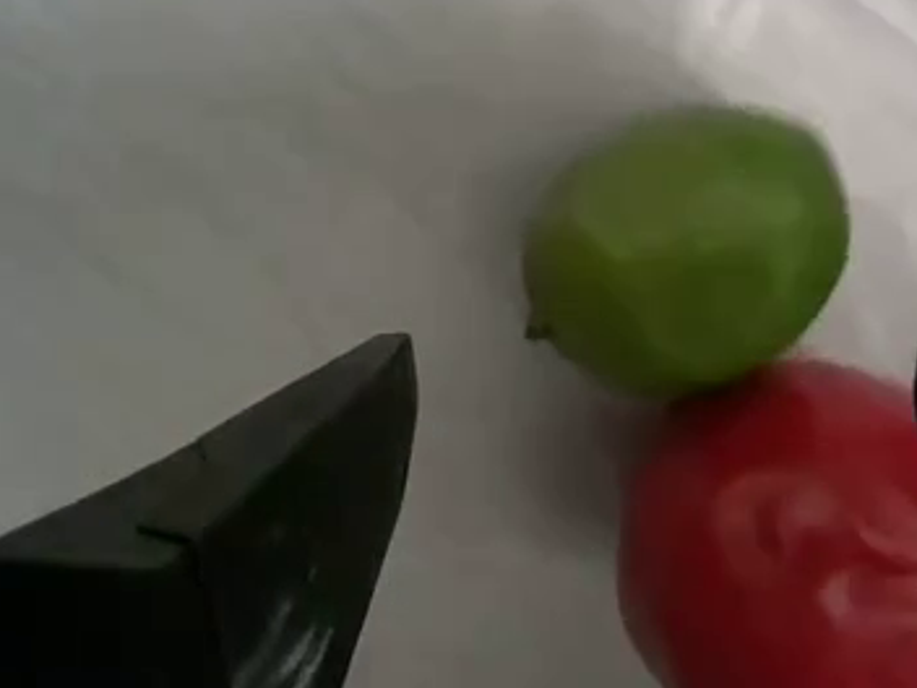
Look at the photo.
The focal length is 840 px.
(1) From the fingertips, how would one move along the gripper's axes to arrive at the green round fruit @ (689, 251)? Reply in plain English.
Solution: Should be 0.005 meters right, 0.007 meters up and 0.025 meters forward.
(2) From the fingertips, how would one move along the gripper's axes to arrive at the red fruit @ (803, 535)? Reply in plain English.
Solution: Should be 0.022 meters right, 0.031 meters down and 0.006 meters forward.
